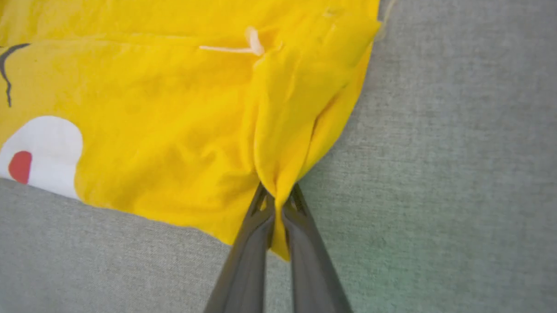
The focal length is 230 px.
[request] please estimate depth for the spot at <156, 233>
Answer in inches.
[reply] 5.0
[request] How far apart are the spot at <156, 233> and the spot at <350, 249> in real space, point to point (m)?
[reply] 0.103
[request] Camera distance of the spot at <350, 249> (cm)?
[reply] 10.4
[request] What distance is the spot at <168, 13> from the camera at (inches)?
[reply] 4.8
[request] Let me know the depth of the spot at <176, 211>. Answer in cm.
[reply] 11.3
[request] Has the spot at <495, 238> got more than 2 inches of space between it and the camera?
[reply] yes
